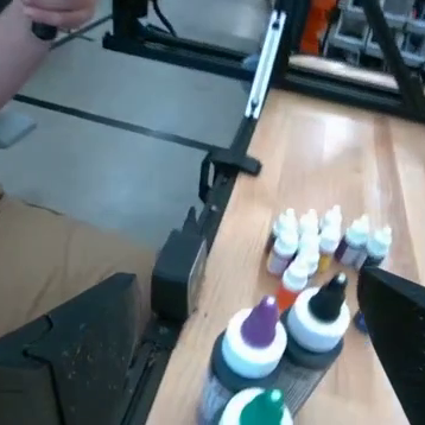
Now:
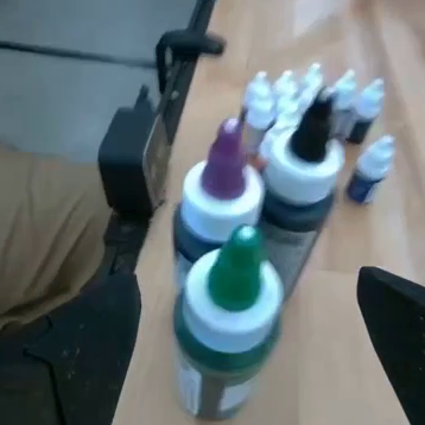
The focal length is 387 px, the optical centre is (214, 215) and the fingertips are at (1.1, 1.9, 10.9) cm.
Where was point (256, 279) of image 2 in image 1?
[277, 424]
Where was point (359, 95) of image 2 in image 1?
[372, 237]
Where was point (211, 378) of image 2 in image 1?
out of view
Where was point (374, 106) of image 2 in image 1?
[384, 248]
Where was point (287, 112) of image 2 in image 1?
[309, 246]
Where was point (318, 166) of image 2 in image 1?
[332, 324]
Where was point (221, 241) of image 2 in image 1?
[249, 377]
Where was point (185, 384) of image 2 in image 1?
out of view
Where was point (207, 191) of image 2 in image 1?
[244, 338]
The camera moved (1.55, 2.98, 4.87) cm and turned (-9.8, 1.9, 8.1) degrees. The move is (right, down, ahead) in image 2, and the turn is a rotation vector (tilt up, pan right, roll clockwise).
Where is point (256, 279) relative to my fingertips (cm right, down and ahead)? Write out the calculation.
Match in image 1: (277, 424)
Lens distortion: small
Corrected for the turn = (277, 424) rotated by (9.8, -1.9, -8.1) degrees = (282, 335)
Parallax in y = 335 - 279 = 56 px
Pixels from centre = 335 - 215 = 120 px
Depth = (focal length × move down - pixels from centre × move ahead) / parallax = (387 × 2.98 - 120 × 4.87) / 56 = (1153.26 - 584.4) / 56 = 568.86 / 56 = 10.2 cm
Right of the camera = (x - centre x) × depth / focal length = (256 - 214) × 10.2 / 387 = 1.1 cm
Down from the camera = (y - centre y) × depth / focal length = (279 - 215) × 10.2 / 387 = 1.7 cm
From the fingertips = (right, down, depth) - fingertips = (1.1, 1.7, 10.2) - (1.1, 1.9, 10.9) = (0.0, -0.2, -0.7) cm
Is that point where the fingertips would close? yes
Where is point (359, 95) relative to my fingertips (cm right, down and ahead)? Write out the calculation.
Match in image 1: (372, 237)
Lens distortion: small
Corrected for the turn = (372, 237) rotated by (9.8, -1.9, -8.1) degrees = (356, 149)
Parallax in y = 149 - 95 = 54 px
Pixels from centre = 149 - 215 = -66 px
Depth = (focal length × move down - pixels from centre × move ahead) / parallax = (387 × 2.98 - (-66) × 4.87) / 54 = (1153.26 - (-321.42)) / 54 = 1474.68 / 54 = 27.3 cm
Right of the camera = (x - centre x) × depth / focal length = (359 - 214) × 27.3 / 387 = 10.2 cm
Down from the camera = (y - centre y) × depth / focal length = (95 - 215) × 27.3 / 387 = -8.5 cm
From the fingertips = (right, down, depth) - fingertips = (10.2, -8.5, 27.3) - (1.1, 1.9, 10.9) = (9.1, -10.4, 16.4) cm
Is that point where the fingertips would close? no
